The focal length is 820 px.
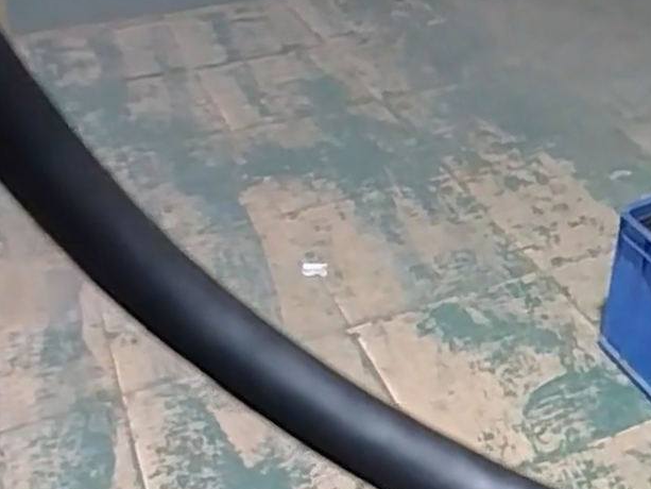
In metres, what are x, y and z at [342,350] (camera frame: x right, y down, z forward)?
(0.042, 0.232, 1.778)

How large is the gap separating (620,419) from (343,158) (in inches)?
43.55

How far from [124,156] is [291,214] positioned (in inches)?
23.44

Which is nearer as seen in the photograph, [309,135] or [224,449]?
[224,449]

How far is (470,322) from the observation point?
1787 millimetres

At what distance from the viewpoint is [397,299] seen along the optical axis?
1.889 m

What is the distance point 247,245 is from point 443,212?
515 millimetres

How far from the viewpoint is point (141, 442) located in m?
1.576

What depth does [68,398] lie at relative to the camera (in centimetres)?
170.2

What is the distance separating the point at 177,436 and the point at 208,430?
0.192ft

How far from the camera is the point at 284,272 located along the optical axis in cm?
199.8

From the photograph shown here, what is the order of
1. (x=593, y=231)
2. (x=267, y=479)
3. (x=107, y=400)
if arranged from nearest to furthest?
(x=267, y=479), (x=107, y=400), (x=593, y=231)

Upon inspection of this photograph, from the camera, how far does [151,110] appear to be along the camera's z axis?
2772mm

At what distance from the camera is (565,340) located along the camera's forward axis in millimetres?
1711

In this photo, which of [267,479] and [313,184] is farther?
[313,184]

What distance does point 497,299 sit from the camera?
1844 mm

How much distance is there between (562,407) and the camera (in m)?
1.572

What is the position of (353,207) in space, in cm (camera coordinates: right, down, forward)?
(8.0, -9.5, 217.2)

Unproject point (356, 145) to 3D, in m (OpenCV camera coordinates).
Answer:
(0.095, -0.281, 2.344)

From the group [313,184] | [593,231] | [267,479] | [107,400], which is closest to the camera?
[267,479]

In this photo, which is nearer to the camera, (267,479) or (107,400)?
(267,479)

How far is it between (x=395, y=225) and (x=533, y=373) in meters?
0.586

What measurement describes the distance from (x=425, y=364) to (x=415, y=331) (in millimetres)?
96
